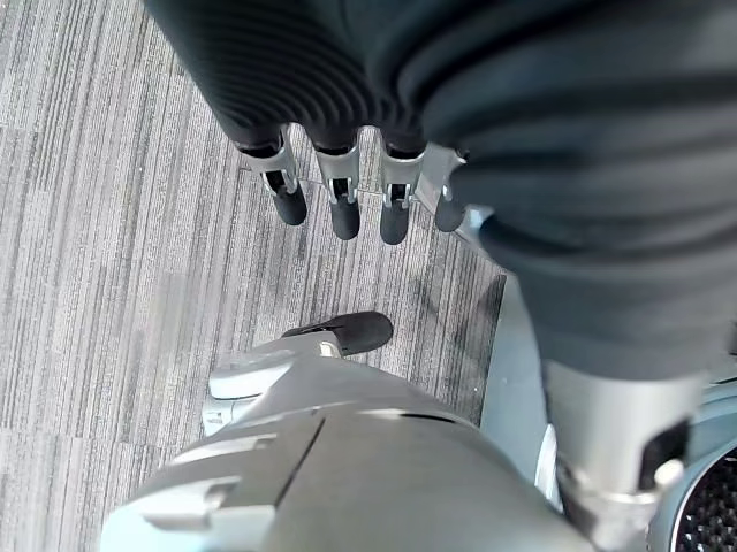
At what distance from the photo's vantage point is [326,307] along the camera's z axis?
57.8 cm

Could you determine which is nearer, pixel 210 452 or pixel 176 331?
pixel 210 452

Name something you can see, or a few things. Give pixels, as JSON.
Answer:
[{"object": "striped floor", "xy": [104, 231]}]

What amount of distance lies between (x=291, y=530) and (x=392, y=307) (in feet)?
1.699

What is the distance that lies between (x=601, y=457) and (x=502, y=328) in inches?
21.85

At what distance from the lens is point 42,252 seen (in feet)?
1.751

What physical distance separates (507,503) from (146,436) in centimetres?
62.6

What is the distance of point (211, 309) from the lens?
0.559m

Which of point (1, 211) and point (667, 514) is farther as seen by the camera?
point (1, 211)

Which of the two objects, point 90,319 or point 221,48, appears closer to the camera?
point 221,48

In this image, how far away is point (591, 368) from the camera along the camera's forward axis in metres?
0.065

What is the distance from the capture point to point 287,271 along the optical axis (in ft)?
1.875

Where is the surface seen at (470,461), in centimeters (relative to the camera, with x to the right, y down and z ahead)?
(2.5, 4.4, 9.6)

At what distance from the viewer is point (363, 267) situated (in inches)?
23.03

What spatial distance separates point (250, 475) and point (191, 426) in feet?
1.799

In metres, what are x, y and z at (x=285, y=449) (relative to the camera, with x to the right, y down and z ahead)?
(-0.027, 0.045, 0.106)

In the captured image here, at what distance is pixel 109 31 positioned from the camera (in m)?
0.549

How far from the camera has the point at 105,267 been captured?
543 mm
